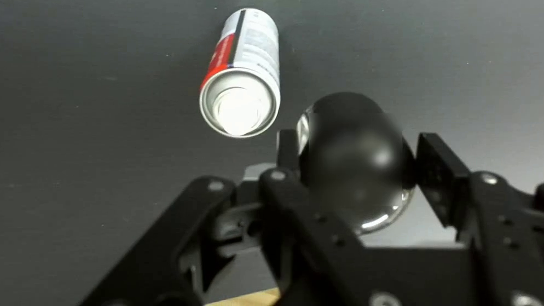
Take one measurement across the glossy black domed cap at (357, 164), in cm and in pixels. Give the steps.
Actual span ≈ 6.2 cm
Endpoints: (309, 107), (400, 215)
Span in the image = sqrt((400 - 309)^2 + (215 - 107)^2) = 141 px
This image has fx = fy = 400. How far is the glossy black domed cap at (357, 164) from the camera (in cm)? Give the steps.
Distance from the camera = focal length * actual span / span in the image = 400 * 6.2 / 141 = 17.6 cm
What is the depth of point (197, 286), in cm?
9.9
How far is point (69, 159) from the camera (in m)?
0.451
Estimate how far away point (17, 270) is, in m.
0.534
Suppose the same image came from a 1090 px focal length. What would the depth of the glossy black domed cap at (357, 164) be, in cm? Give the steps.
Distance from the camera = focal length * actual span / span in the image = 1090 * 6.2 / 141 = 47.9 cm
